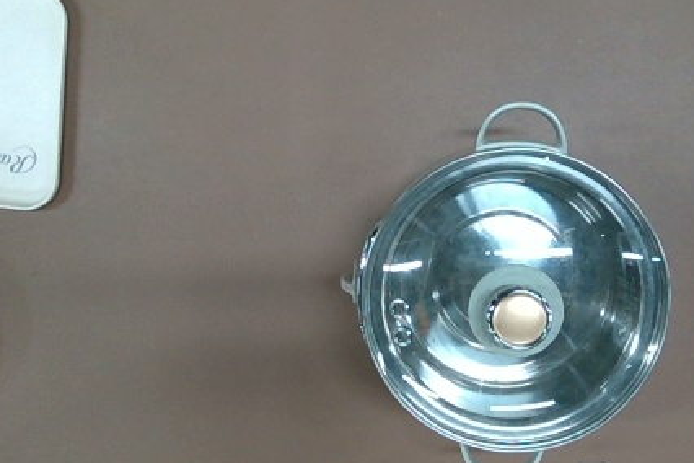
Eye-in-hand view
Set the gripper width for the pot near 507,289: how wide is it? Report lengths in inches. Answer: Around 9.8 in.
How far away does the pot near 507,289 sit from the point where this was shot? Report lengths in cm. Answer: Around 46.5 cm.
